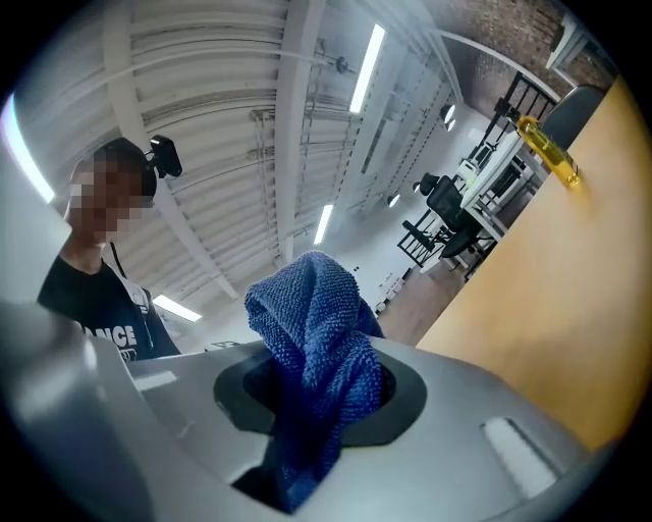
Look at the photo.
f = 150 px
Query: How much farther from the camera is the spot at x=390, y=314 than the spot at x=199, y=209?
Options: 1.6 m | 3.0 m | 5.6 m
Result: 1.6 m
Query: How much farther from the camera is the spot at x=342, y=159 than the spot at x=297, y=160?
Options: 1.1 m | 0.6 m | 0.3 m
Result: 1.1 m
Query: How much farther from the camera is the spot at x=345, y=140 than the spot at x=205, y=259?
Options: 0.2 m | 0.5 m | 0.1 m | 0.3 m
Result: 0.5 m
Query: how about the spot at x=204, y=242, is it farther than 1.1 m from the camera
Options: Yes | No
Result: Yes
Query: How far would I have to move to get from the spot at x=199, y=209 to the spot at x=205, y=259 in a straight line?
Options: 0.8 m | 0.4 m | 0.1 m | 0.2 m
Result: 0.8 m
Query: how far the spot at x=297, y=160 from the spot at x=345, y=140
Options: 0.2 m | 0.8 m | 0.4 m | 1.5 m
Result: 1.5 m
